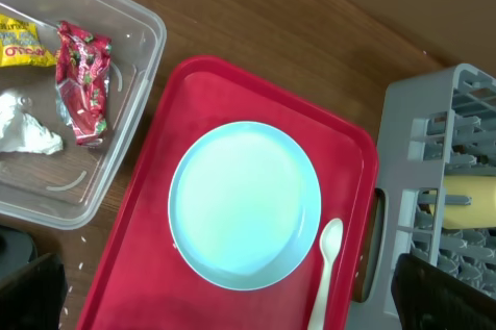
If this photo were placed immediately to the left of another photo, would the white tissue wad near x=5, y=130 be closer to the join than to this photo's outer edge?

No

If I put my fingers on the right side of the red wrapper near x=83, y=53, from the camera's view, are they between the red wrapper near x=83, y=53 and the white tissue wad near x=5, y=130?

No

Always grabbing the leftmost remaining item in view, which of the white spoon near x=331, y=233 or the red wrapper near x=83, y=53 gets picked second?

The white spoon

